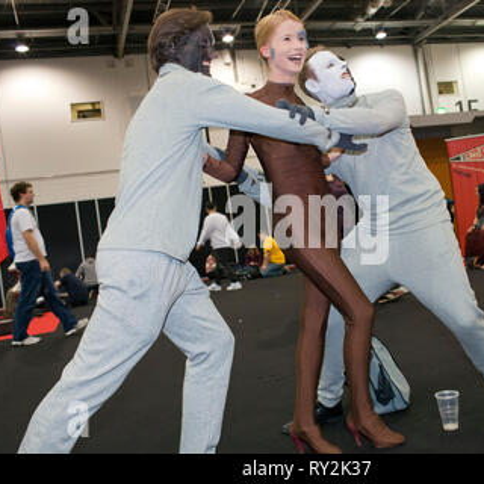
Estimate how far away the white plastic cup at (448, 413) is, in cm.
229.7
